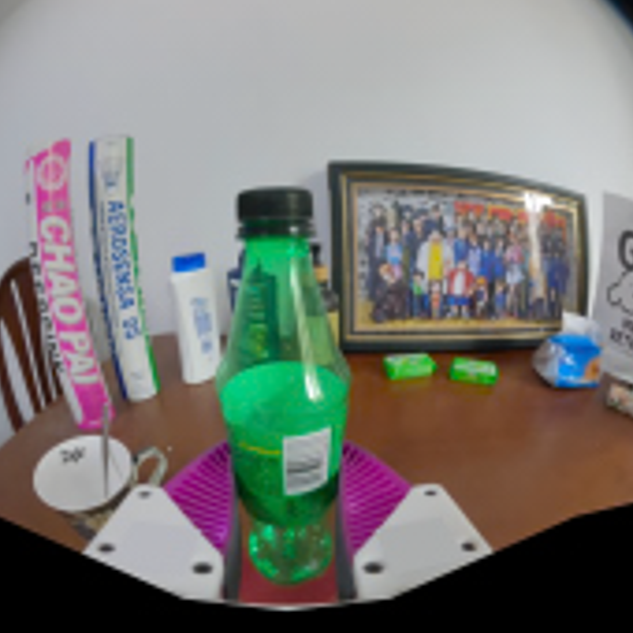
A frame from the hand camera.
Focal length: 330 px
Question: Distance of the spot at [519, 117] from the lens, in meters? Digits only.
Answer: 0.519

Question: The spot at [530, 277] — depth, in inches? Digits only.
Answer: 22.4

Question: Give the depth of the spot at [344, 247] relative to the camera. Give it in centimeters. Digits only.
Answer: 57.9

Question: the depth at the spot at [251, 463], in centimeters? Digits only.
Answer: 10.7

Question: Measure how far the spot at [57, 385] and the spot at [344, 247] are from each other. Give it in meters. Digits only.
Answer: 0.766

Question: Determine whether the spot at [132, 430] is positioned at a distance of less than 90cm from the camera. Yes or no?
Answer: Yes

